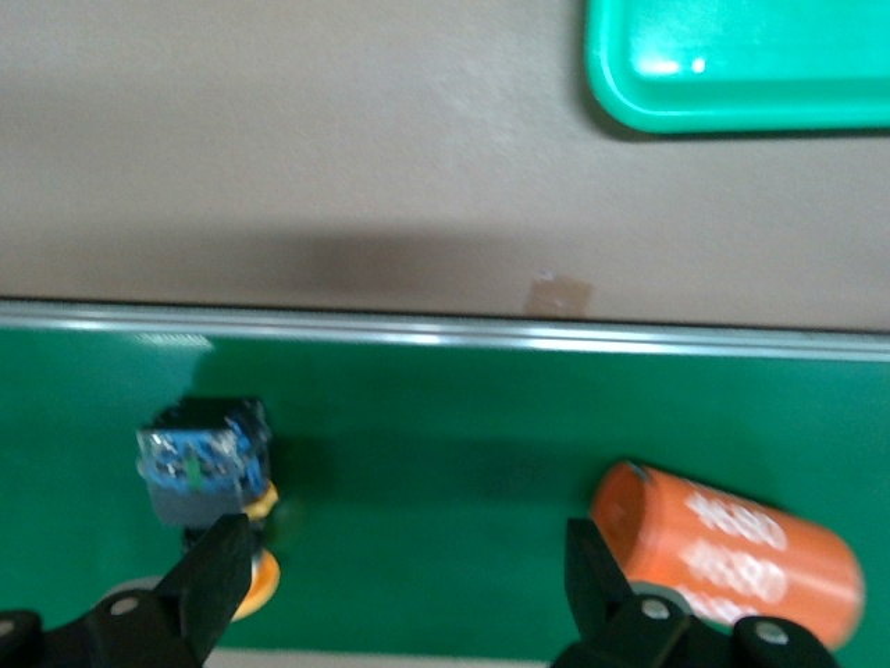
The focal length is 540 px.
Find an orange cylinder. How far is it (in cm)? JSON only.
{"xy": [725, 555], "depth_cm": 20.3}
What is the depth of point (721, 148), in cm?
23.9
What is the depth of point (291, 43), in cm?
23.2
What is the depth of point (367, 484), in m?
0.226
